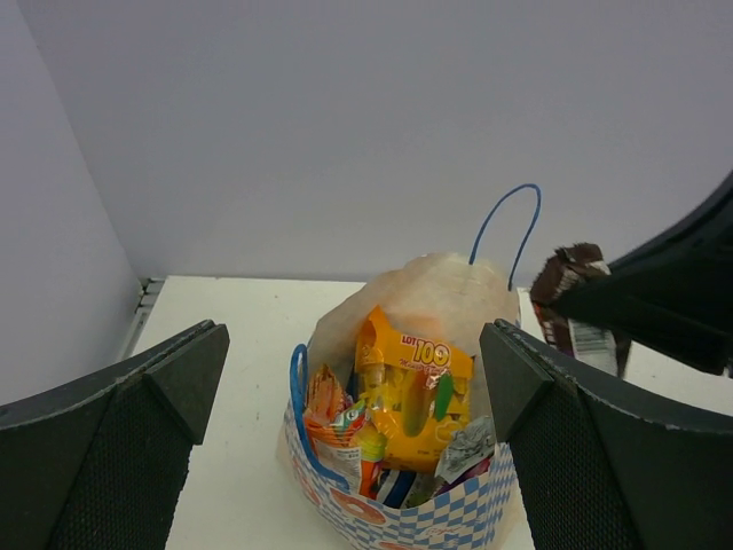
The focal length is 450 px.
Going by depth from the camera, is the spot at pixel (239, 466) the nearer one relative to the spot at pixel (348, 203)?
Yes.
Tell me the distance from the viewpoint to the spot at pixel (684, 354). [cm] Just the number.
21.3
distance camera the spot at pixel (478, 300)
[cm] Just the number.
56.3
